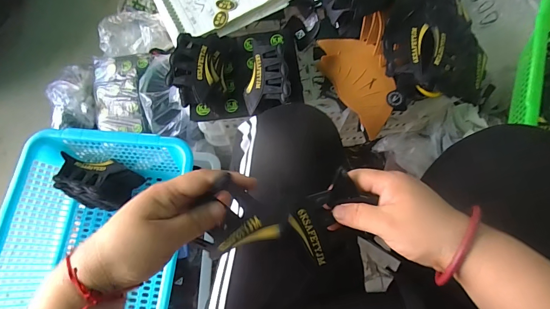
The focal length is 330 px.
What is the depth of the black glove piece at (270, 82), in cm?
53.2
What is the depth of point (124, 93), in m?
0.699
